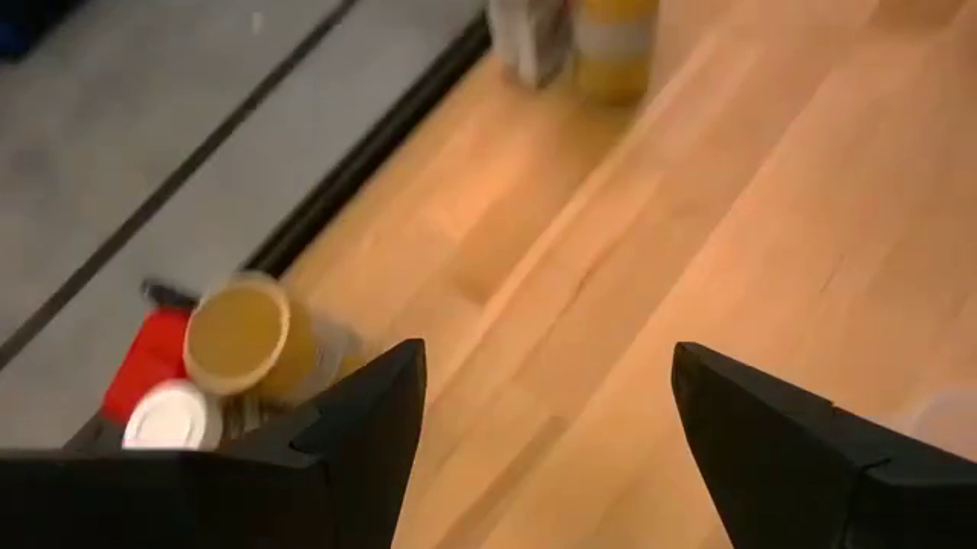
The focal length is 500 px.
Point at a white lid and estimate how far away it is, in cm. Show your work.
Position in the image: (174, 421)
Opposite edges: (132, 414), (220, 414)
Size in the image = 220 − 132 = 88 px
Actual size ≈ 4.4 cm
Distance from the camera = focal length × actual size ÷ size in the image = 500 × 4.4 ÷ 88 = 25.0 cm
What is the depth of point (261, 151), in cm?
159.3
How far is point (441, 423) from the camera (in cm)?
32.2
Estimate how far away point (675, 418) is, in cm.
29.8
